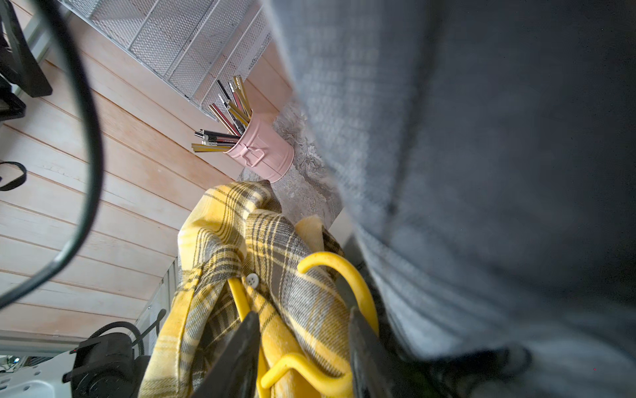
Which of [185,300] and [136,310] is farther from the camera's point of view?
[136,310]

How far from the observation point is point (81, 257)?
55.4cm

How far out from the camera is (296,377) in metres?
0.121

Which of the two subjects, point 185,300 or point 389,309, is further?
point 185,300

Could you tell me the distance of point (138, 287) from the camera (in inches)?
25.44

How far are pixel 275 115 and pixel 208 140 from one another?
0.312 m

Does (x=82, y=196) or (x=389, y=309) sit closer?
(x=389, y=309)

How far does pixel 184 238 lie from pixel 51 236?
505 millimetres

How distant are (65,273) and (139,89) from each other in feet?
1.520

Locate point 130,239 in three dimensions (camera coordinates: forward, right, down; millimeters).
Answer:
(594, -467, 108)

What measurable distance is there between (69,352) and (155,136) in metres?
0.414

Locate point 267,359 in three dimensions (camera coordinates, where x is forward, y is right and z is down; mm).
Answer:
(134, -23, 92)

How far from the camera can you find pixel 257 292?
16.7 centimetres

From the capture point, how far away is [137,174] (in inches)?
21.79

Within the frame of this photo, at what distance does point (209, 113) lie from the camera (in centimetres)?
53.8

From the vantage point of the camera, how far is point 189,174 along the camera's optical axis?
60.9 centimetres

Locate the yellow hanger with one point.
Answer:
(344, 272)

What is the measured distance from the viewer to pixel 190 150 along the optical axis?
59.2cm
